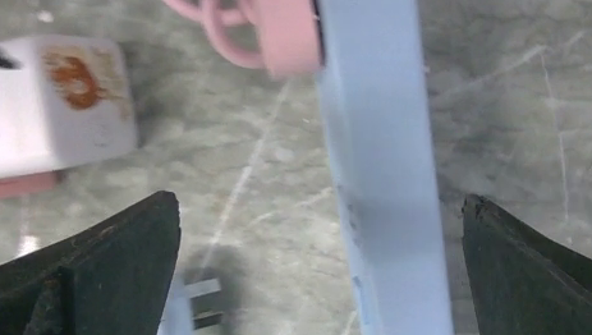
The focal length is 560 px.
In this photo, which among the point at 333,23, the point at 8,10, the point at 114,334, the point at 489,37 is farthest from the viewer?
the point at 8,10

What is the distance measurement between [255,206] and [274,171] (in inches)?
0.77

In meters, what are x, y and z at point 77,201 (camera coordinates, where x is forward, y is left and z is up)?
(0.306, 0.116, -0.017)

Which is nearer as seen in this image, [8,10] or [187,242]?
[187,242]

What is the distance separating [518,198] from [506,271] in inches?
4.74

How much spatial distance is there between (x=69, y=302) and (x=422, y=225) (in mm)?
114

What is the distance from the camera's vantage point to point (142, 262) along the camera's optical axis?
126mm

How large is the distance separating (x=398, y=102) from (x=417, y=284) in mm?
64

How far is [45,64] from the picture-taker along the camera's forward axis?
9.18 inches

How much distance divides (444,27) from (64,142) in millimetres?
164

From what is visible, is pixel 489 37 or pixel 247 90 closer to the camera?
pixel 489 37

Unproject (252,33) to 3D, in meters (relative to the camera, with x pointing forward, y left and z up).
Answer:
(0.252, 0.019, 0.061)

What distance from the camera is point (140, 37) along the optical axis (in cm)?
27.6

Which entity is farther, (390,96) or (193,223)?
(193,223)

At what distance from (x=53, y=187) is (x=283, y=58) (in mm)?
204

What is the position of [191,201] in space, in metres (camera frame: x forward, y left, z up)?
(0.277, 0.051, -0.016)

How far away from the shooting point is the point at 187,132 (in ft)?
0.90

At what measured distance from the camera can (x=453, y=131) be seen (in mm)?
223

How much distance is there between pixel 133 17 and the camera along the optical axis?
276 millimetres

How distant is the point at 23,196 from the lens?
12.63 inches

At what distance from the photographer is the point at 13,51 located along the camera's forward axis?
0.23m

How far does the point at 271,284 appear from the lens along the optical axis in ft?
0.87

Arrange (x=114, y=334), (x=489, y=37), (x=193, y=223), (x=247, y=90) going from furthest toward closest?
(x=193, y=223) > (x=247, y=90) > (x=489, y=37) > (x=114, y=334)
